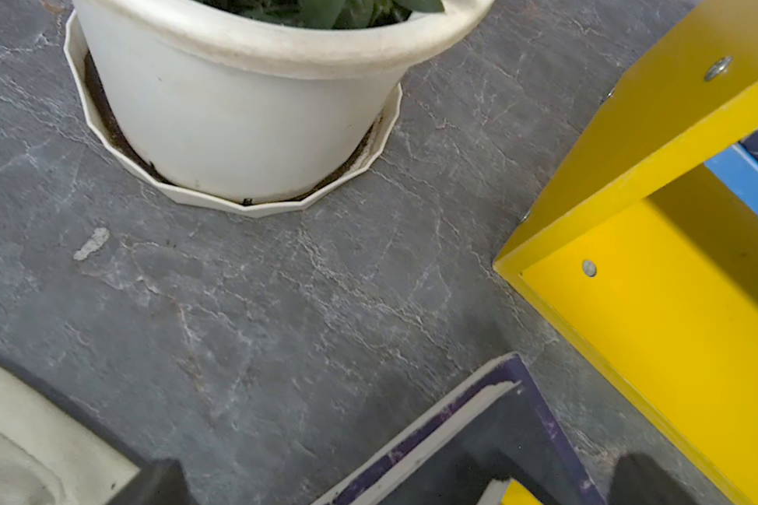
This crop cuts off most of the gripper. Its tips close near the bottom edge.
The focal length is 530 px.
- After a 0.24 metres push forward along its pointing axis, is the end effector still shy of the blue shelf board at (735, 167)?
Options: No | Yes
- No
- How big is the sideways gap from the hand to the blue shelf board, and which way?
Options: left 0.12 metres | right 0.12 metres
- right 0.12 metres
